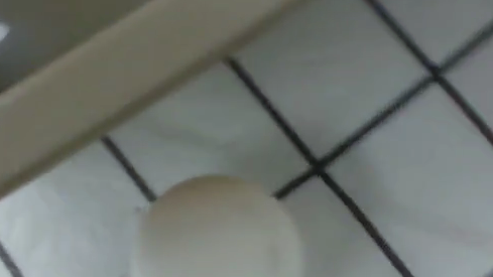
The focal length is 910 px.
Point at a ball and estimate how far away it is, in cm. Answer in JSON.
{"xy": [219, 241], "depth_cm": 23.4}
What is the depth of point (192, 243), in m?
0.234
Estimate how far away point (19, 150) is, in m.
0.153
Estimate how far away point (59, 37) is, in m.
0.250
